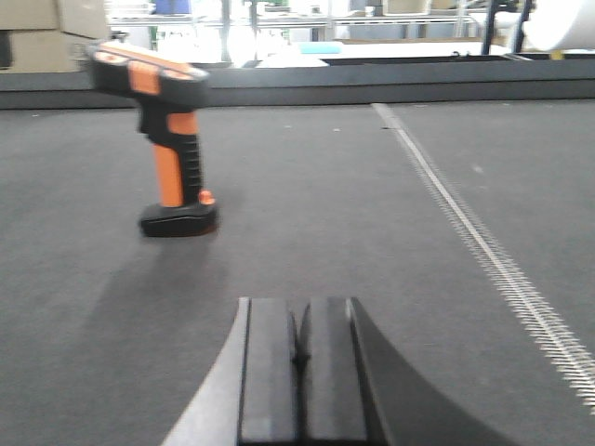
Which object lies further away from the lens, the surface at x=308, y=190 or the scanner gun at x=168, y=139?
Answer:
the surface at x=308, y=190
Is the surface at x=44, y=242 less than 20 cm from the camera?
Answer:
nope
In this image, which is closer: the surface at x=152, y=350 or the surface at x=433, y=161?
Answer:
the surface at x=152, y=350
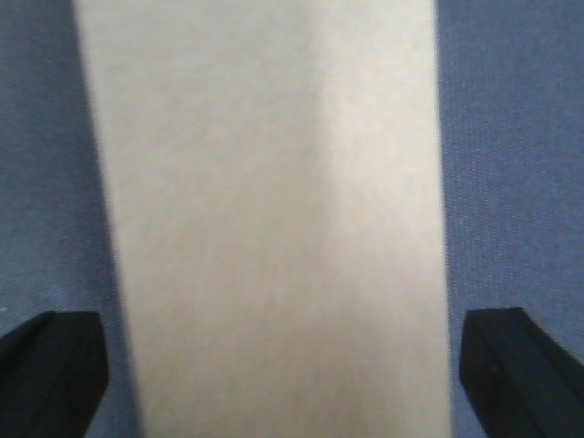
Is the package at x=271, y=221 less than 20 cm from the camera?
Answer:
yep
